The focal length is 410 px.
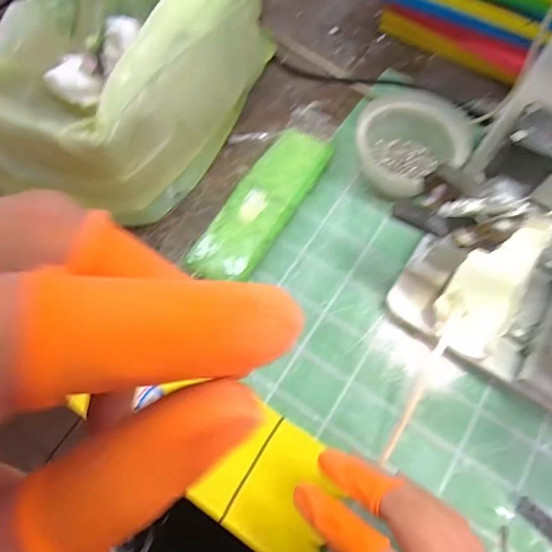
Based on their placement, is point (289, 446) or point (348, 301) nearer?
point (289, 446)

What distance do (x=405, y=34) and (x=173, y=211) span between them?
0.346 m

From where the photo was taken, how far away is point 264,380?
332 millimetres

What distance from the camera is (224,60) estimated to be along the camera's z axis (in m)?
0.369

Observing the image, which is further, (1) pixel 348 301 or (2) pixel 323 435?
(1) pixel 348 301

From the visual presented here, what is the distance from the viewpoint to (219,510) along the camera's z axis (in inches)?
11.24

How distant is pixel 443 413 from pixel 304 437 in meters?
0.115

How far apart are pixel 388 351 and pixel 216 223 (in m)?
0.187

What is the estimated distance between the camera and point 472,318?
33.0 cm

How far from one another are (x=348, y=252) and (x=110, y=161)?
214mm

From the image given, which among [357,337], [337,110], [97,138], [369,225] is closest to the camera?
[97,138]

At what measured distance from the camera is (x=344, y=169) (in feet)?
1.343

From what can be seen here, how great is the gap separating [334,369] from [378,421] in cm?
5.2

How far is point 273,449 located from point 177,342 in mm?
262

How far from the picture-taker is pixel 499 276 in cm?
33.5

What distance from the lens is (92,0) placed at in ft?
1.261

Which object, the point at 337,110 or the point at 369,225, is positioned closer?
the point at 369,225

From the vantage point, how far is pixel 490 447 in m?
0.317

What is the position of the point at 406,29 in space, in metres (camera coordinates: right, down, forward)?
(0.153, -0.288, 0.481)

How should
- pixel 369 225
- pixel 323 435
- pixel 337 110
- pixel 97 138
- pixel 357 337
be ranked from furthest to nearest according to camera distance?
1. pixel 337 110
2. pixel 369 225
3. pixel 357 337
4. pixel 323 435
5. pixel 97 138

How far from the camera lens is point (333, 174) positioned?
407 mm

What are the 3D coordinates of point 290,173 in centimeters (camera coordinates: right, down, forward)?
(1.4, -9.8, 39.6)

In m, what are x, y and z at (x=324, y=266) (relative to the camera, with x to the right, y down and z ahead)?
(0.044, -0.009, 0.374)
